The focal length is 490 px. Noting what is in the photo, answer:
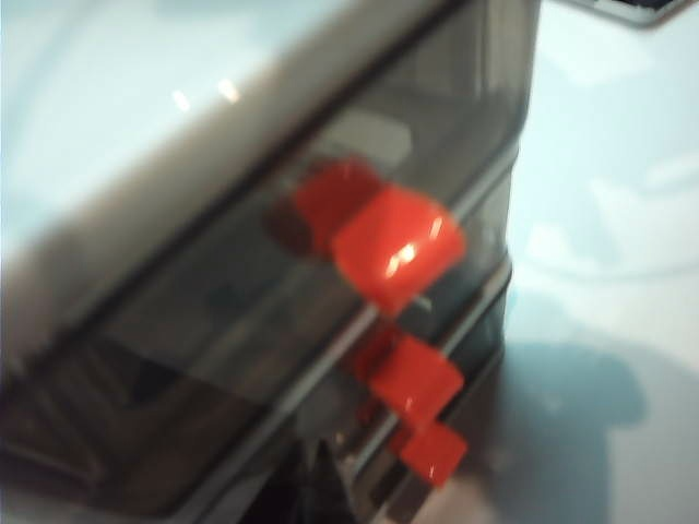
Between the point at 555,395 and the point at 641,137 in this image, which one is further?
the point at 641,137

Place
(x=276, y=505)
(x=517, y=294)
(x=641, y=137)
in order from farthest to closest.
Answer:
(x=641, y=137) > (x=517, y=294) > (x=276, y=505)

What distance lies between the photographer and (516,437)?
0.181 metres

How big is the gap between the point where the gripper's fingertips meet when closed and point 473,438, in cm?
10.6

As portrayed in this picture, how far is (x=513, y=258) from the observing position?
0.230 m

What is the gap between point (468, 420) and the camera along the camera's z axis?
7.41 inches

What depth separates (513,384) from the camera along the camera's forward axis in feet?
0.633

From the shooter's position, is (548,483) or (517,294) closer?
(548,483)

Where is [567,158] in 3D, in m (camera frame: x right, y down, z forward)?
(0.110, -0.055, 0.262)

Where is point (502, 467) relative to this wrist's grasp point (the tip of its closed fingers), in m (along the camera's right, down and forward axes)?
(0.060, 0.034, 0.081)

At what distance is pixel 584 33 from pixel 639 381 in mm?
248

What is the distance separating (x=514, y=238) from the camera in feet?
0.777

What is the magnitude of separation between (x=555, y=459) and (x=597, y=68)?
0.241 metres

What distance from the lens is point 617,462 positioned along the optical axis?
0.556 feet

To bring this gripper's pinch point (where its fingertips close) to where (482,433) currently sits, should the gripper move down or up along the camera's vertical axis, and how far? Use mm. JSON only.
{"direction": "down", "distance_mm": 25}

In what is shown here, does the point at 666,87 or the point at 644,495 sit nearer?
the point at 644,495

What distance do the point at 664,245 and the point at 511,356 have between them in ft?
0.287

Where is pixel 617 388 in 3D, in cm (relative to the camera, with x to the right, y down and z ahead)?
(9.6, 4.6, 18.5)

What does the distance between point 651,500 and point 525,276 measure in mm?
96

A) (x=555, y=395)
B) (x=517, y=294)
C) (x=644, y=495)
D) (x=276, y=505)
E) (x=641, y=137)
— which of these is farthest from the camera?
(x=641, y=137)

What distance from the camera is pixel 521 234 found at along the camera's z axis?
237 mm

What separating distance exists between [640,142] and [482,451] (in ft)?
0.604

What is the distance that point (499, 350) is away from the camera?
0.651ft

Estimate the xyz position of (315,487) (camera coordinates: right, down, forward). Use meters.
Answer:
(-0.007, 0.037, 0.082)

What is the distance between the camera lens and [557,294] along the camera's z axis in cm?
21.4
